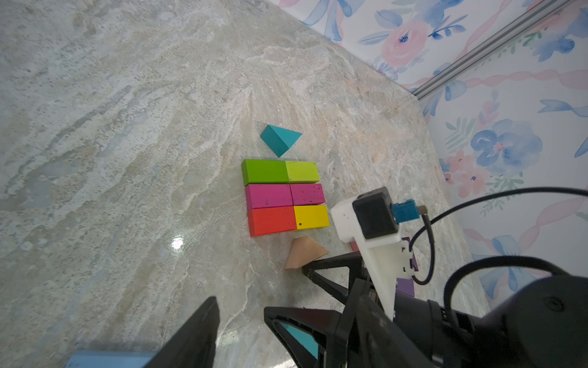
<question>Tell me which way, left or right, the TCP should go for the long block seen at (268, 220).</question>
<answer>left</answer>
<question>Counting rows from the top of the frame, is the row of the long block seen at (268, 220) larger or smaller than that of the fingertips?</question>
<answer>smaller</answer>
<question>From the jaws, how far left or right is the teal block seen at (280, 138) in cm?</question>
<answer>1.2 cm left</answer>
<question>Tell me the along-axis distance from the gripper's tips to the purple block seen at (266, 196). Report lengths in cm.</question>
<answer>16.3 cm</answer>
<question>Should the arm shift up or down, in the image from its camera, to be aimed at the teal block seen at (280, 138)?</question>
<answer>up</answer>
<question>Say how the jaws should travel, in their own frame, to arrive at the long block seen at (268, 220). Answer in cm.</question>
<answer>2.5 cm left / 5.8 cm down / 14.2 cm forward</answer>
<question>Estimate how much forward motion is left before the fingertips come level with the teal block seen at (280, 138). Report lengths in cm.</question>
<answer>21.7 cm</answer>
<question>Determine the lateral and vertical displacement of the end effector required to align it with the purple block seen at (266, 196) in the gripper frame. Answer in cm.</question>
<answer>2.9 cm left / 3.8 cm down</answer>
